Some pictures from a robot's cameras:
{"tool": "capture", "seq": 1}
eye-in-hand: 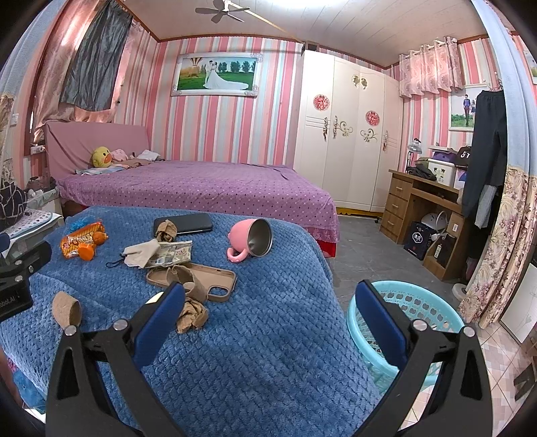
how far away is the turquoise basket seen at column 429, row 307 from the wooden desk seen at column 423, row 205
roughly 194cm
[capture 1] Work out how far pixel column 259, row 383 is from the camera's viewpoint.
It's roughly 17cm from the lens.
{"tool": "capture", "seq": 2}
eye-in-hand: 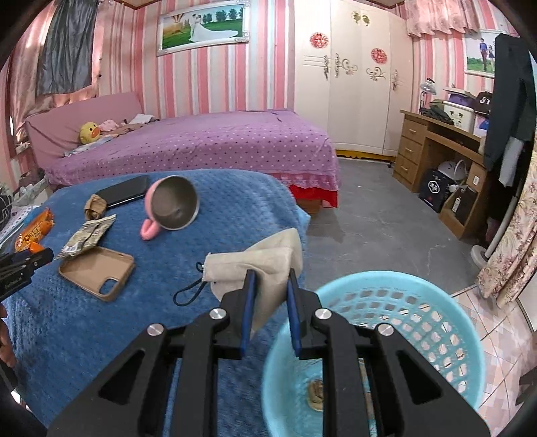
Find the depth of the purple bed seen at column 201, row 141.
It's about 94cm away.
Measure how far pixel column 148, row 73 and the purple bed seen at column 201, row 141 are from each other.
Around 258cm.
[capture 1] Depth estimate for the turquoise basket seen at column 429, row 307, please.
It's 31cm away.
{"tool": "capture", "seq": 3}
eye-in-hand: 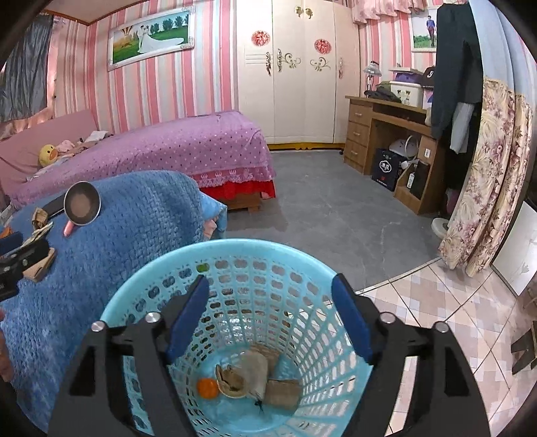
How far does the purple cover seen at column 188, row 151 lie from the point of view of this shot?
The purple cover seen at column 188, row 151 sits about 92cm away.
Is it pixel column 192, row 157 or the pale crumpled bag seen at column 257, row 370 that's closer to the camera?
Should be the pale crumpled bag seen at column 257, row 370.
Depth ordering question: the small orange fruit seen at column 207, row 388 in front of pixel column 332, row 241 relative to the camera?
yes
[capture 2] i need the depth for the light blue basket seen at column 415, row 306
It's about 21cm away.
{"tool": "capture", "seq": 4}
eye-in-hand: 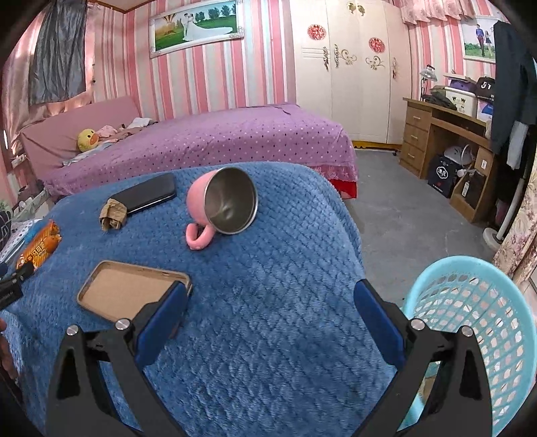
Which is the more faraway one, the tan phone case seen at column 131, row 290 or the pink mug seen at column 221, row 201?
The farther one is the pink mug.
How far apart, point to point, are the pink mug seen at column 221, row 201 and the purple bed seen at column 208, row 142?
72cm or so.
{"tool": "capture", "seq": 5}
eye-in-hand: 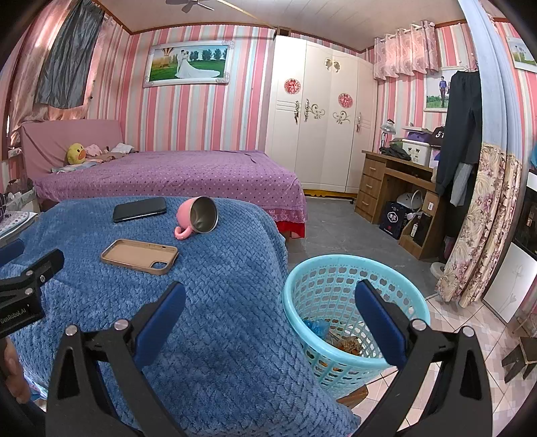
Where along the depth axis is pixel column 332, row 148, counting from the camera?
257cm or so.
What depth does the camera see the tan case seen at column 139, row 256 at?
Roughly 32cm from the viewpoint.
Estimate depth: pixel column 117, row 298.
The depth is 22cm.
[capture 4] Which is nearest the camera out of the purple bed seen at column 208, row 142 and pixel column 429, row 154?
It looks like the purple bed seen at column 208, row 142 is nearer.
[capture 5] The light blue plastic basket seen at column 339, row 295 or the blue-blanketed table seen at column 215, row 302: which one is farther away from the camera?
The light blue plastic basket.
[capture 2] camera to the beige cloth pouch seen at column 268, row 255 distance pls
Approximately 12cm.
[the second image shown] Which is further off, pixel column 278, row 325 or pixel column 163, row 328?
Pixel column 278, row 325 lies farther out.
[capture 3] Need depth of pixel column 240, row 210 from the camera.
Pixel column 240, row 210 sits about 128cm away.
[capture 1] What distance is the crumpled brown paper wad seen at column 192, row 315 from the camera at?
It's about 22cm away.
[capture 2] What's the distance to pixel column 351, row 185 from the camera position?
It's about 165cm away.
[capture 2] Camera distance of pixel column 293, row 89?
Roughly 203cm from the viewpoint.
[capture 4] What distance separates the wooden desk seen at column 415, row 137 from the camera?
Around 151cm.
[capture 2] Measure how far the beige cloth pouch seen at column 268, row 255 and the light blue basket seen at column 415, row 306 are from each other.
Looks like 23cm.
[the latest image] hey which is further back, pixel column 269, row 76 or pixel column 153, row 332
Pixel column 269, row 76, it's more distant.
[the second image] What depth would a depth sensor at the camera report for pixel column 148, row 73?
Pixel column 148, row 73 sits about 209cm away.
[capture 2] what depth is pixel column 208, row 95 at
Around 242cm.
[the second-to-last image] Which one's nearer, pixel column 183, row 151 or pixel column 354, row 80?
Pixel column 183, row 151 is nearer.
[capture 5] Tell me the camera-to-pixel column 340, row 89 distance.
It's roughly 227cm from the lens.
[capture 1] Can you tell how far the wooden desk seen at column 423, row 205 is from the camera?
Somewhere near 173cm.
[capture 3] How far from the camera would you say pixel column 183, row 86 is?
Around 223cm.
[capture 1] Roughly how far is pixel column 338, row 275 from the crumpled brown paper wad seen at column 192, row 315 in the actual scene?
Just about 123cm.
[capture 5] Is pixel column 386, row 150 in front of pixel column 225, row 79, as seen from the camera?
yes
